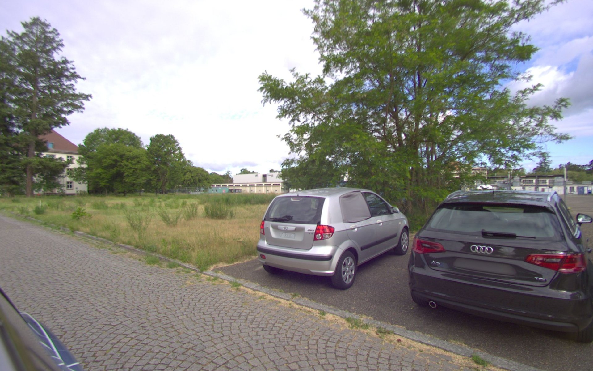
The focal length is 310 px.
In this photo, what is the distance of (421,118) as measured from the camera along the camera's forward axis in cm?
978

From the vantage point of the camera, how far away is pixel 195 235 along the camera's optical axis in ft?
31.9

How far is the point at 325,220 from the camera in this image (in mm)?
4392

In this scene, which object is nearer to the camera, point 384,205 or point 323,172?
point 384,205

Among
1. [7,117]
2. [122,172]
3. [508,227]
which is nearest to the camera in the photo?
[508,227]

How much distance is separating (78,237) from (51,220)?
6.17 m

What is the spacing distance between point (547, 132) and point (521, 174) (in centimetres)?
378

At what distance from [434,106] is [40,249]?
10866 millimetres

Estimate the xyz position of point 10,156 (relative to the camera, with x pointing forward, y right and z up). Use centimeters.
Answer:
(4993, -4554, 444)

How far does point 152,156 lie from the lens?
53.3 metres

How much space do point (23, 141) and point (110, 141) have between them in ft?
93.8

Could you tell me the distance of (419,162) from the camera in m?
8.44

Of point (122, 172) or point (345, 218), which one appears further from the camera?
point (122, 172)

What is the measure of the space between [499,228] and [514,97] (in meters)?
6.59

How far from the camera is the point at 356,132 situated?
8.78 m

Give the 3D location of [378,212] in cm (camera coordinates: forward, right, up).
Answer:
(560, 157, -49)

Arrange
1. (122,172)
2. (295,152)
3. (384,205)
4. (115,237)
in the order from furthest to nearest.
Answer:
(122,172), (295,152), (115,237), (384,205)

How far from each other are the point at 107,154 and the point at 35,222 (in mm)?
53440

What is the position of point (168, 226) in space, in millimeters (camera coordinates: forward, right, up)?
(12625, -5075, -1667)

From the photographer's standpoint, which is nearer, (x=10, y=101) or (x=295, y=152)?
(x=295, y=152)

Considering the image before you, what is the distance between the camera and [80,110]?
2220 inches

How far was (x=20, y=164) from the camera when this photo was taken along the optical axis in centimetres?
4781

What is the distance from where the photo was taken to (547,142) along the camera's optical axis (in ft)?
38.7
